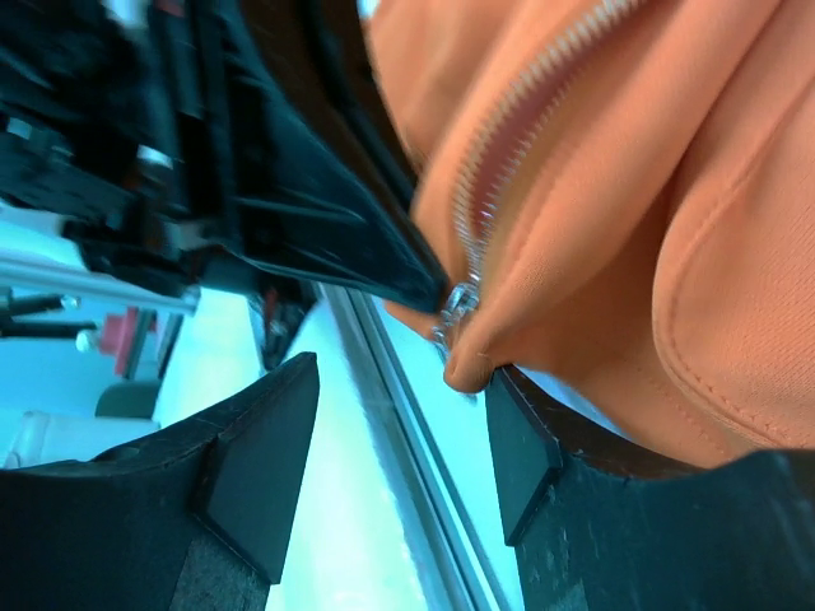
How much farther forward along the approach axis is the zipper teeth than the fingertips? Roughly is fine. Spell it out.

three centimetres

lateral offset of the zipper teeth from the gripper fingers? Roughly is fine. Spell it out.

right four centimetres

